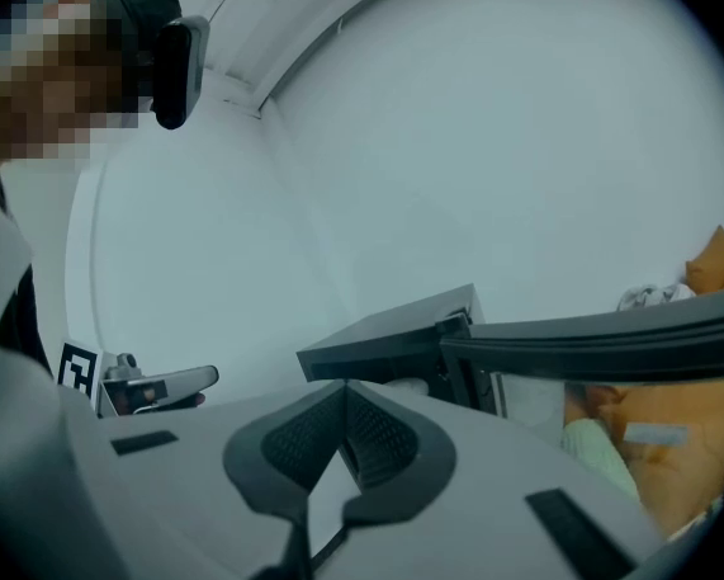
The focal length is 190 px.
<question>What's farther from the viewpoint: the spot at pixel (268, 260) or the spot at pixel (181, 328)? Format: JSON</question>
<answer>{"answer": "spot at pixel (268, 260)"}</answer>
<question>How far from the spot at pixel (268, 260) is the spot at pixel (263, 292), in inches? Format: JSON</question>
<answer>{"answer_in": 6.2}</answer>
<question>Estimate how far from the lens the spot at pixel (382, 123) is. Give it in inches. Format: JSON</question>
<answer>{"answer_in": 25.3}</answer>
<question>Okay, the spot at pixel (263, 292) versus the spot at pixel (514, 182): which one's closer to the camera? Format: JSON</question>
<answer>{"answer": "spot at pixel (514, 182)"}</answer>
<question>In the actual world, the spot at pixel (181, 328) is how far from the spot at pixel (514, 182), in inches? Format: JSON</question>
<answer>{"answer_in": 45.2}</answer>
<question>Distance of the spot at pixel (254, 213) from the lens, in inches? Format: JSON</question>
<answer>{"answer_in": 31.8}</answer>
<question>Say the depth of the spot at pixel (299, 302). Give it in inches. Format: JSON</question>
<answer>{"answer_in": 34.5}</answer>
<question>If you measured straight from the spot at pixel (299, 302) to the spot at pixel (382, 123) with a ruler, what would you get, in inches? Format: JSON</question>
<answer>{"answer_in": 34.2}</answer>
